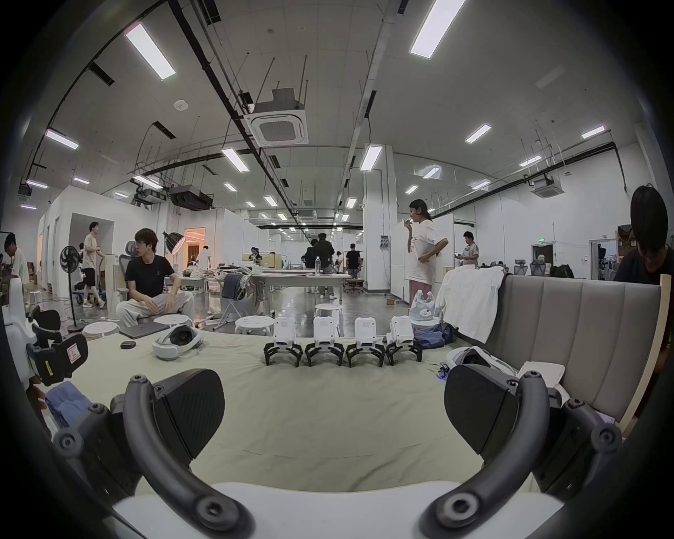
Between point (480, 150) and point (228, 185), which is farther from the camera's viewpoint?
point (228, 185)

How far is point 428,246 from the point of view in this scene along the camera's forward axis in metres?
1.75

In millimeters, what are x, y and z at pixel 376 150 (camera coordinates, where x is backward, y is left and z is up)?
(-3812, -846, 2624)

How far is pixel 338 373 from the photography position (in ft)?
2.21

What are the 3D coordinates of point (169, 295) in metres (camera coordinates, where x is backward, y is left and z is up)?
(-1.396, 1.544, -0.240)

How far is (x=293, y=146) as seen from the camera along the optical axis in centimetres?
599.8

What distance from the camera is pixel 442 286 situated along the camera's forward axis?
3.265 ft

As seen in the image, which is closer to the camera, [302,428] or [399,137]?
[302,428]

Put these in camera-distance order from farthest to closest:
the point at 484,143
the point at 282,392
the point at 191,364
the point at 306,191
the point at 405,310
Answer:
the point at 306,191, the point at 484,143, the point at 405,310, the point at 191,364, the point at 282,392

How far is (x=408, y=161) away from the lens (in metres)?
6.50

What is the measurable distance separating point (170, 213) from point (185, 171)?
5.714 ft

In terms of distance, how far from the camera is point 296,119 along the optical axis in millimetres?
2631

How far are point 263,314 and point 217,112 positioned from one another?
5.49 meters

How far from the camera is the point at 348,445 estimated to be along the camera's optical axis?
32.6cm

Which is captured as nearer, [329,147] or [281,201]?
[329,147]

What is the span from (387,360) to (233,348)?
2.343ft

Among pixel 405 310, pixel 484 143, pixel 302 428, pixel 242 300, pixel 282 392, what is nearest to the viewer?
pixel 302 428

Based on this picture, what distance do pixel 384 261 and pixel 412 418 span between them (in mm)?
5894

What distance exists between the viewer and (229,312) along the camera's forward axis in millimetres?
2395

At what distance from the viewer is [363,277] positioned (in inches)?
252.12

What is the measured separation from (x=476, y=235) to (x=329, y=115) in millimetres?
7173

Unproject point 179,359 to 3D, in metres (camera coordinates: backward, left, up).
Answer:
(-0.616, 0.672, -0.380)

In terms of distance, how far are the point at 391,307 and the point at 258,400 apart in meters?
3.93
